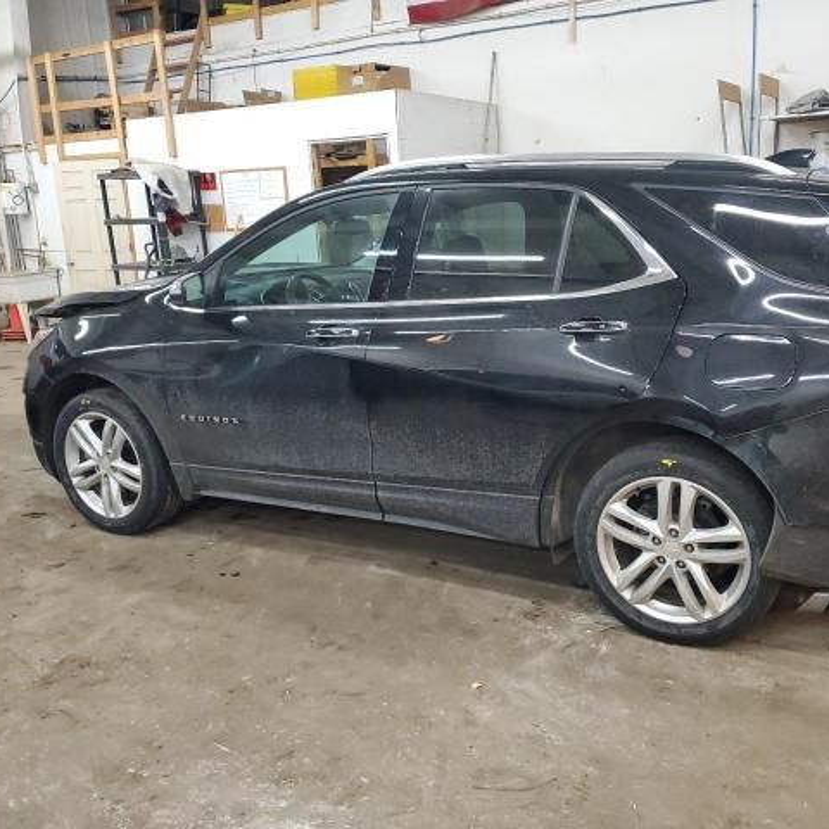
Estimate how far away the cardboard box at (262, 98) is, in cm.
818.8
